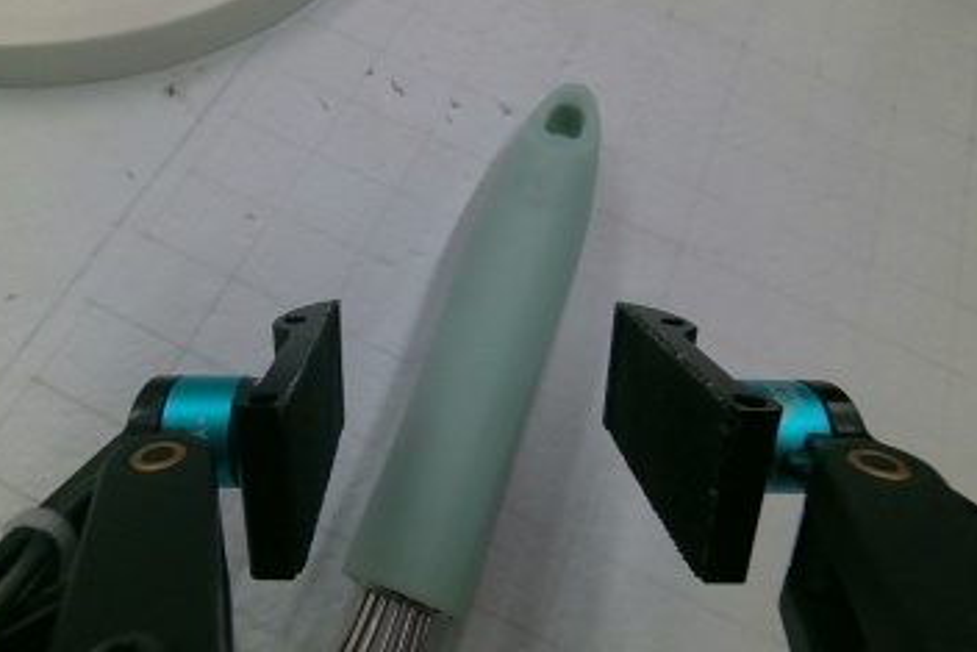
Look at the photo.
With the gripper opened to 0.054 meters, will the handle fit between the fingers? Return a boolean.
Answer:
true
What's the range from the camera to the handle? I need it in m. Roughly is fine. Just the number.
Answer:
0.12
